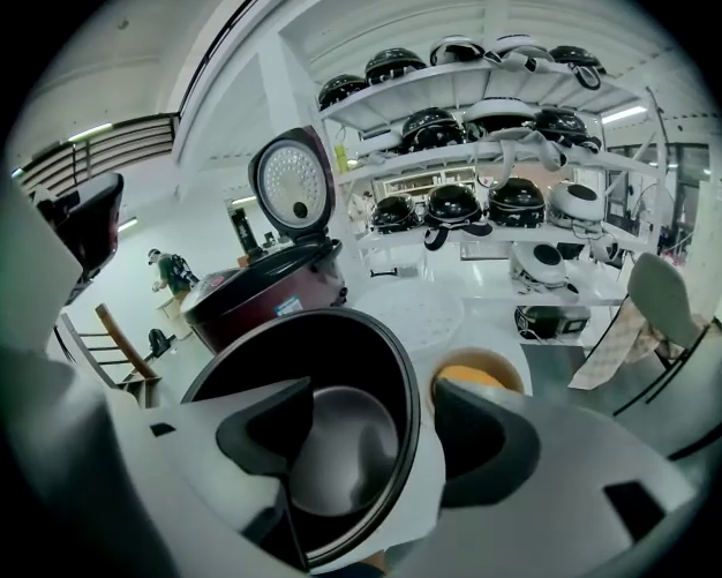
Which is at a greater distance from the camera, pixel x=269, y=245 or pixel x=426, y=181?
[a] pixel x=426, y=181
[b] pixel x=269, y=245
b
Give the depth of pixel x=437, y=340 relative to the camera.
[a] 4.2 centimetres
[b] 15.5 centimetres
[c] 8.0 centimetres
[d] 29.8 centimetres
d
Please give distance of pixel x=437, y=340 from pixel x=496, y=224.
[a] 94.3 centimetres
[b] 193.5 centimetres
a
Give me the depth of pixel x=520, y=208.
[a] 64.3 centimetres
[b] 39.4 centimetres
a
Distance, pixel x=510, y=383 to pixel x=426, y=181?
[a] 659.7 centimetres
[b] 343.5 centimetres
a
